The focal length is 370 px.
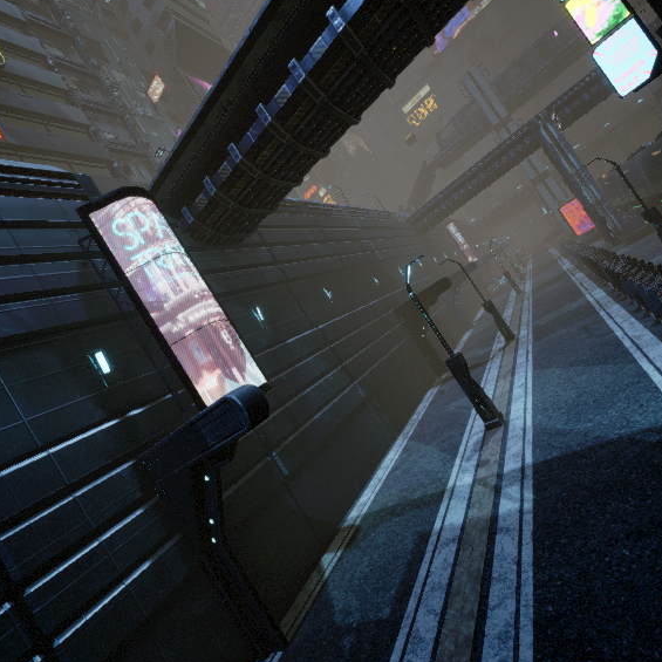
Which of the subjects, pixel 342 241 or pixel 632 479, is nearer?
pixel 632 479

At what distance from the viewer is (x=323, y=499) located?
37.5ft

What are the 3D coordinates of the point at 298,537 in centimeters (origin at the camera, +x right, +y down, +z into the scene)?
(-92, 568, 1003)

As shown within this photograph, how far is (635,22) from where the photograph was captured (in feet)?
29.2

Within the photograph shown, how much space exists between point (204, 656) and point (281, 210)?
1834 cm

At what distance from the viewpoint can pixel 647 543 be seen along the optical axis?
528 cm

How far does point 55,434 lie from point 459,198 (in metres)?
36.9

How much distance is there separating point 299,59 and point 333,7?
1.33 meters

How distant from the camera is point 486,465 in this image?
31.8 feet

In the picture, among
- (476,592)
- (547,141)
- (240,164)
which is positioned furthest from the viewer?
(547,141)

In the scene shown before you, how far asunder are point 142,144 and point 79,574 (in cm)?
3378

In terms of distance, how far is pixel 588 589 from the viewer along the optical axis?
509 centimetres

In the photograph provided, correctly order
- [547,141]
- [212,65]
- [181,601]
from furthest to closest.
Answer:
[212,65] > [547,141] > [181,601]

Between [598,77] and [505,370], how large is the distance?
2778cm

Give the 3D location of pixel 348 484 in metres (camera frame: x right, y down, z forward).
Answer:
(0.58, 5.26, 12.62)

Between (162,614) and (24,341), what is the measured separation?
6.17 metres

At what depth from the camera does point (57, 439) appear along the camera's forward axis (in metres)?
7.19

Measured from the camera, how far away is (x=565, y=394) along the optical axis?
11078mm

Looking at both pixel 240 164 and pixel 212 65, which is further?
pixel 212 65

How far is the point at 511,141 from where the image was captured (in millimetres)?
33192

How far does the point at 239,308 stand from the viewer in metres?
13.1

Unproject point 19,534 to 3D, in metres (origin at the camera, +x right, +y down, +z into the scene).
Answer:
(-5.15, 3.37, 5.80)
